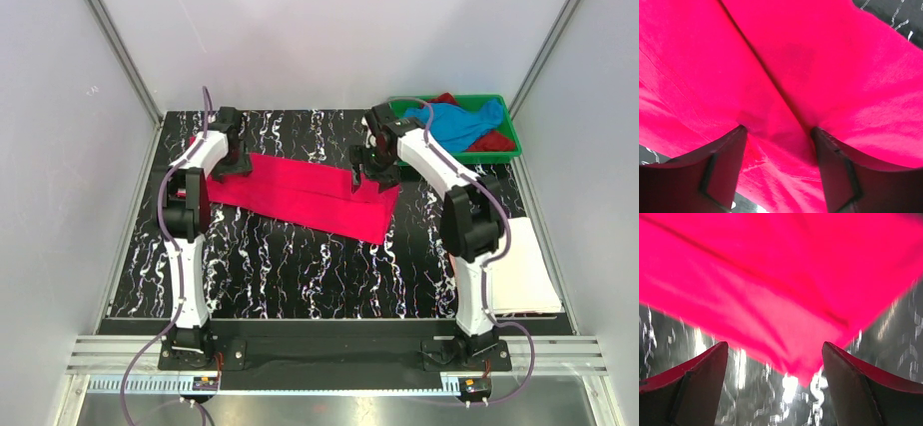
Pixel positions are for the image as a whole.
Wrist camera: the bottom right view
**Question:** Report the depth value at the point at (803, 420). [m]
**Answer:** Somewhere near 0.33 metres.

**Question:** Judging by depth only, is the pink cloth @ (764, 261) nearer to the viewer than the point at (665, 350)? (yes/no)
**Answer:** yes

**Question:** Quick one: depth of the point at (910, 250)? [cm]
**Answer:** The point at (910, 250) sits about 17 centimetres away.

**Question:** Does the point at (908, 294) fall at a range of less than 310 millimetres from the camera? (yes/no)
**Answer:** yes

